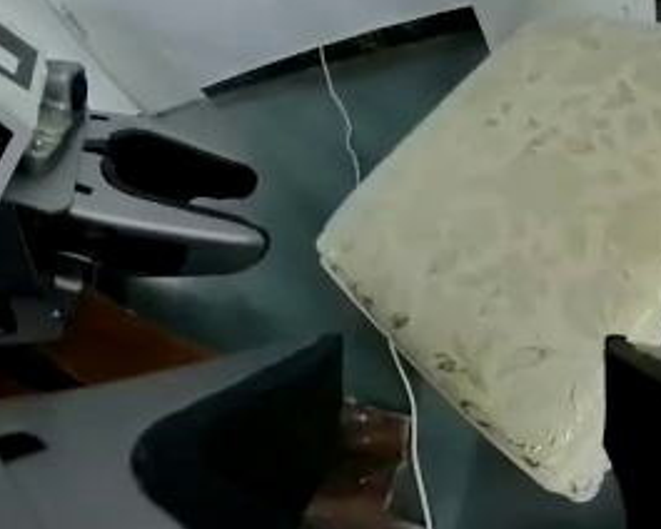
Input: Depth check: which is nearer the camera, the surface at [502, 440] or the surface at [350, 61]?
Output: The surface at [502, 440]
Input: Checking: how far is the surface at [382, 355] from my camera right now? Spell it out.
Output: Seventy-one centimetres
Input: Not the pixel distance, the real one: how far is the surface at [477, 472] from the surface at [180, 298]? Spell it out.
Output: Ninety-nine centimetres
